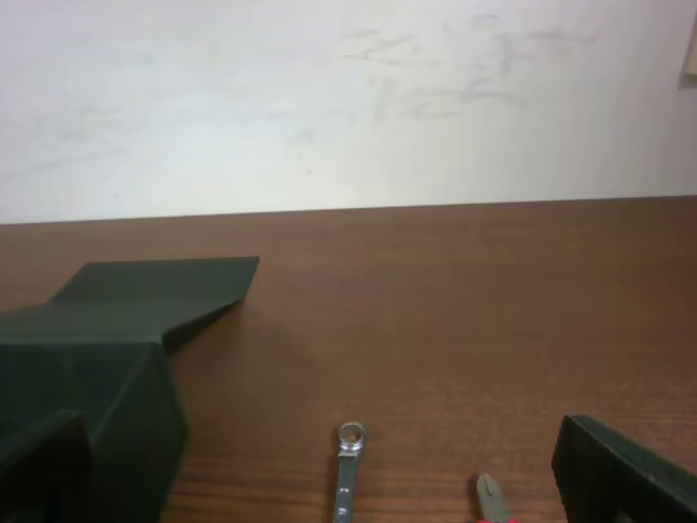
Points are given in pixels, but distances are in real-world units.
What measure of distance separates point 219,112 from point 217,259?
0.618 ft

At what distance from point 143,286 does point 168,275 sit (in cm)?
2.9

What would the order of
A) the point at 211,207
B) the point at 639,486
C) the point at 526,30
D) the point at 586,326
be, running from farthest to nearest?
the point at 211,207, the point at 526,30, the point at 586,326, the point at 639,486

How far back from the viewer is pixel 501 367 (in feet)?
1.243

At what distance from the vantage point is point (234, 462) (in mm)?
316

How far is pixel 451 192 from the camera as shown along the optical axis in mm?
632

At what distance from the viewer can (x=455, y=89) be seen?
56.9 centimetres

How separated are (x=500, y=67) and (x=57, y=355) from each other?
52.3 centimetres

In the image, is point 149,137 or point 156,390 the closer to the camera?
point 156,390

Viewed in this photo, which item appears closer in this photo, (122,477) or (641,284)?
(122,477)

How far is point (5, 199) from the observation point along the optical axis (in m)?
0.653

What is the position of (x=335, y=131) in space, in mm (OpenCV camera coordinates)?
(-17, -161, 596)

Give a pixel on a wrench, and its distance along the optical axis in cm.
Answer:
(345, 471), 30.2 cm

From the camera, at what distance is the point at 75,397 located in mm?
317

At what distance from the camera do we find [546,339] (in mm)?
403

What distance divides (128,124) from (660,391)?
2.027 feet

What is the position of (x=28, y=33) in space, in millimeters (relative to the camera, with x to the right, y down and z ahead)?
(-379, -270, 545)

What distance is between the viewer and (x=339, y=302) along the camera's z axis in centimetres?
46.1
